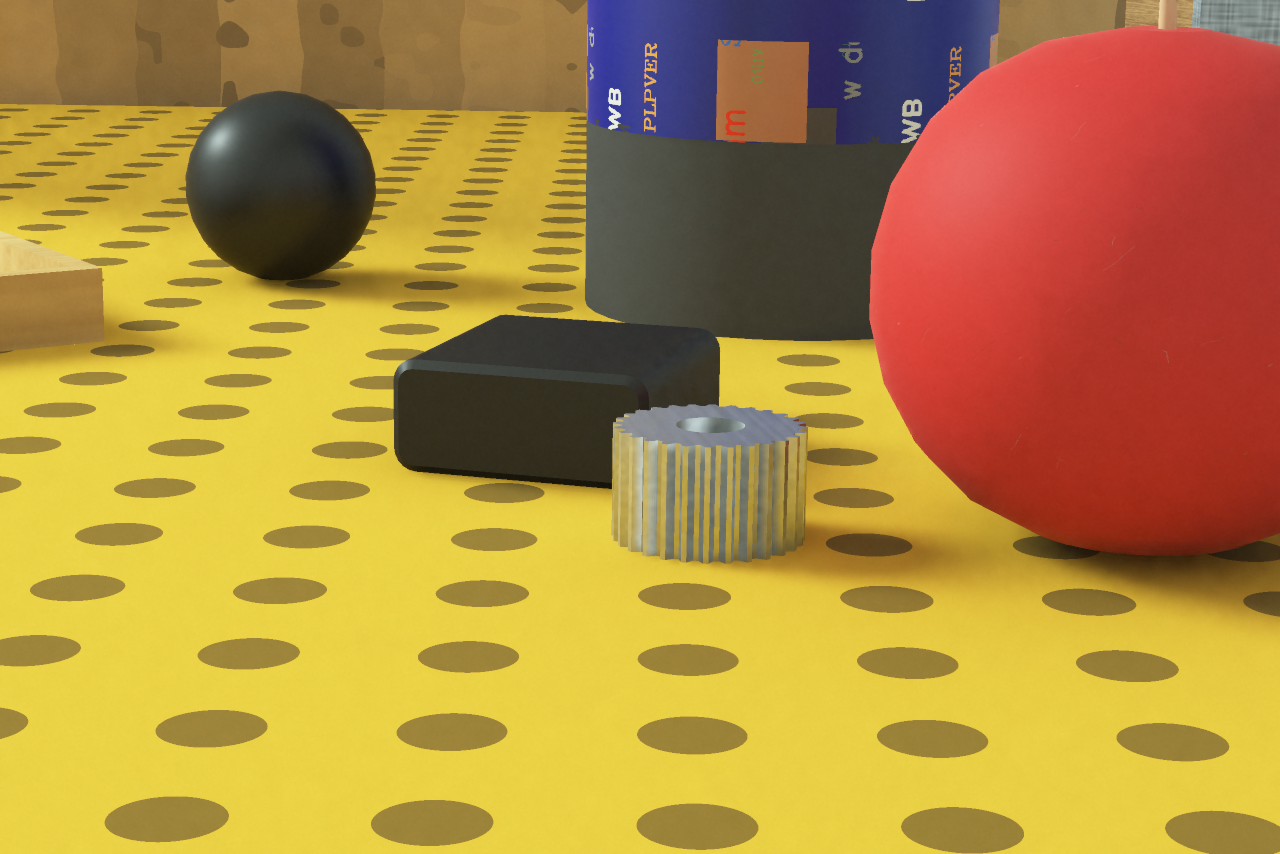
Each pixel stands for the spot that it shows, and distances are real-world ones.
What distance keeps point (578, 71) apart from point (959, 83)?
454mm

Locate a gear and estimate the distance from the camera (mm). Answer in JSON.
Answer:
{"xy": [709, 483], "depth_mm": 344}

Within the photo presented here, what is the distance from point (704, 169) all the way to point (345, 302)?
0.090 metres

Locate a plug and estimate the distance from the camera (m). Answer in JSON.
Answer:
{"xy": [543, 395], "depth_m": 0.385}

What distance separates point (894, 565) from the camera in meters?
0.347

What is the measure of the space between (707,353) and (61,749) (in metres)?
0.167

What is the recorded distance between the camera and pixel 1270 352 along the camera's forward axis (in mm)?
316

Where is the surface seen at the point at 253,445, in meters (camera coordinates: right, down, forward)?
(-0.064, 0.003, 0.411)

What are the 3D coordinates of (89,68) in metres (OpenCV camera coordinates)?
(-0.210, -0.137, 0.951)

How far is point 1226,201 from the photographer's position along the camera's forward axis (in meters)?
0.315

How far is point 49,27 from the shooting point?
94.7 centimetres

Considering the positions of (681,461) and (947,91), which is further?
(947,91)

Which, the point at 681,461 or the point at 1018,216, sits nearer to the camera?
the point at 1018,216

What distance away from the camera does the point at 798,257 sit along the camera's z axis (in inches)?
19.83

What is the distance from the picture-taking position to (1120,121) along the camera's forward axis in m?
0.322

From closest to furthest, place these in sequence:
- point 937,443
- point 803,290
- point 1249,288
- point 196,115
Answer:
point 1249,288 → point 937,443 → point 803,290 → point 196,115

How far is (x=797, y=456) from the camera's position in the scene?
1.148ft

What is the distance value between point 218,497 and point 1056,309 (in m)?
0.134

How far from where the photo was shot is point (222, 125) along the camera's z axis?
0.553m
